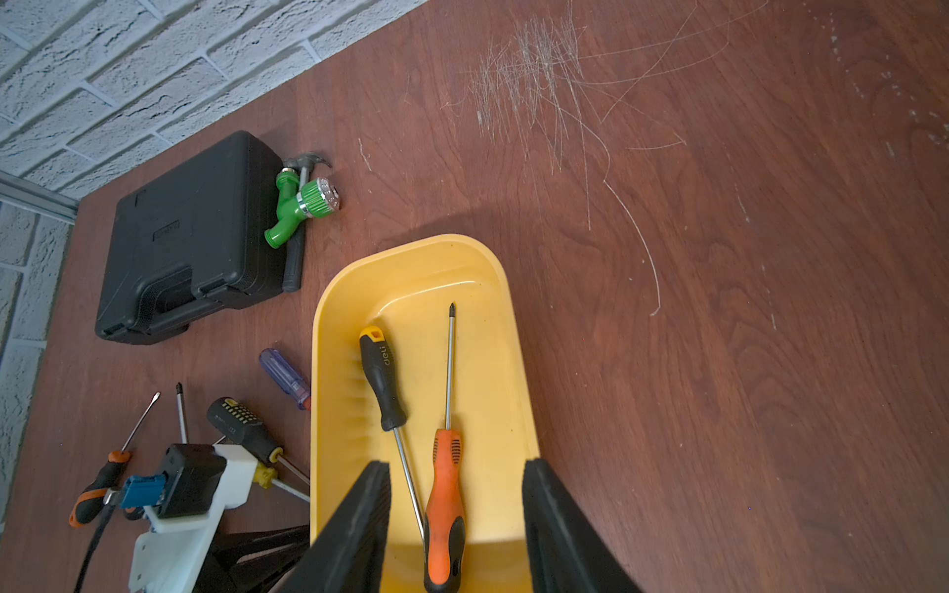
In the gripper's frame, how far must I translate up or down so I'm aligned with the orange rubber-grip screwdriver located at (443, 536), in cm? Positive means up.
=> -16.9
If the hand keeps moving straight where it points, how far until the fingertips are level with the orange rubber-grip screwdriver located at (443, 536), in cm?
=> 7.9
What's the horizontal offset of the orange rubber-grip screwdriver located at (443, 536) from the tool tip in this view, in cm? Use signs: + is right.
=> -1.2
